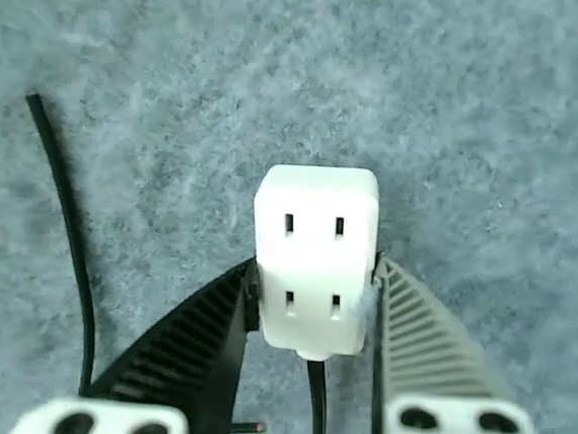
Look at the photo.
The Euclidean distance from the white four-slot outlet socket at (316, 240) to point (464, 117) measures fifty-two millimetres.
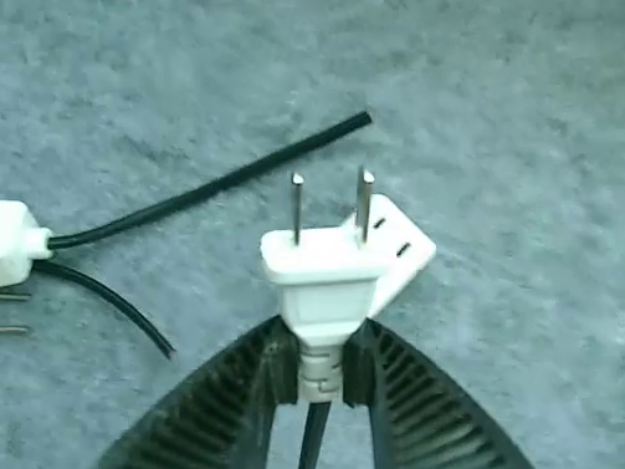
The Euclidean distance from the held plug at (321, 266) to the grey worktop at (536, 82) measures one hundred fifty-four millimetres.
